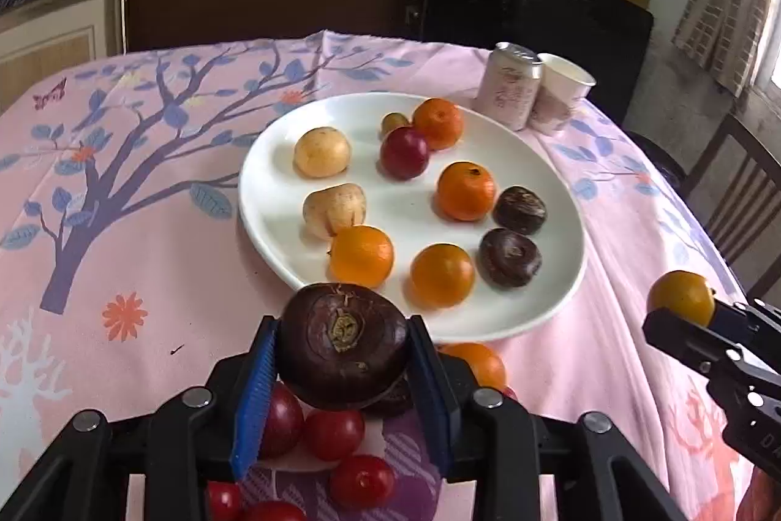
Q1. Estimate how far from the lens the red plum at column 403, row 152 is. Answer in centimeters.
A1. 28.0

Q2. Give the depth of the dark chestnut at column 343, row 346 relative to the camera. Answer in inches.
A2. 4.2

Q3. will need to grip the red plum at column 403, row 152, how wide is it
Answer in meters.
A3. 0.041

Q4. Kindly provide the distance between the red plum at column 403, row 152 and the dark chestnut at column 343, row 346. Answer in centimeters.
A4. 20.3

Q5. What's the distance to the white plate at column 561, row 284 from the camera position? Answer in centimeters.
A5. 21.0

